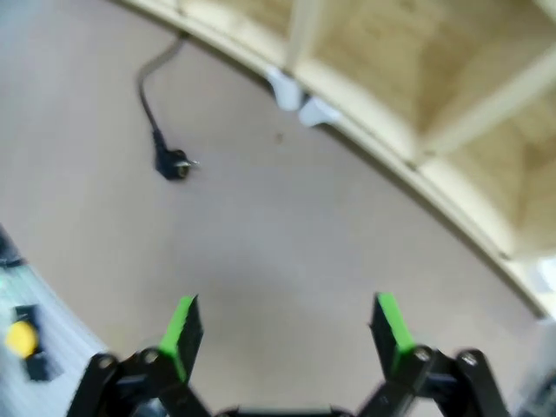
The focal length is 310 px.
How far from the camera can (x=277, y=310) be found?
36.7 centimetres

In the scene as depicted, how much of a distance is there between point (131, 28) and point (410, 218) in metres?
0.530

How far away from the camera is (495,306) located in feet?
1.332

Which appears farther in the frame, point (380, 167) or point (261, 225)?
point (380, 167)

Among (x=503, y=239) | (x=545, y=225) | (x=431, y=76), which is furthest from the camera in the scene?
(x=431, y=76)

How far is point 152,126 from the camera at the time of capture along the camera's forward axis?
1.273 feet

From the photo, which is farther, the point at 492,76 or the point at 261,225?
the point at 261,225

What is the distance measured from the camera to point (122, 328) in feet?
1.106

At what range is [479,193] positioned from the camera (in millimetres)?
359

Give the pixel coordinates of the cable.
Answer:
(142, 90)

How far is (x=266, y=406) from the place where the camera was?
0.341 meters

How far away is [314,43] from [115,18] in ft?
1.199

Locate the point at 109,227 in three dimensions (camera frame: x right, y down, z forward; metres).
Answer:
(-0.213, 0.015, 0.359)

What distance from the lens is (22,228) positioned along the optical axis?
339mm

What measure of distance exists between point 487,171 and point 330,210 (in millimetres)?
232

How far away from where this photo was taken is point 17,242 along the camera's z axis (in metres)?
0.334

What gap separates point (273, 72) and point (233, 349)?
13.50 inches

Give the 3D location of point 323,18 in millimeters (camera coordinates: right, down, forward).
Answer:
(48, -211, 291)
